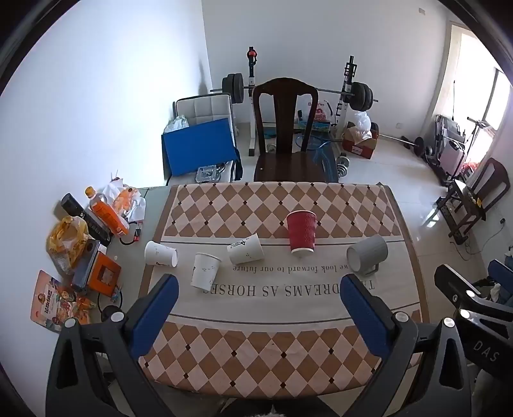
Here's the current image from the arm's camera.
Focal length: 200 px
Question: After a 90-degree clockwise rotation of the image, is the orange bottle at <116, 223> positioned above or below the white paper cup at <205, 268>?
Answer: Above

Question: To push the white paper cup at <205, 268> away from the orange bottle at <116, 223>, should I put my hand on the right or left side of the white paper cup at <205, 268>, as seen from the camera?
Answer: Left

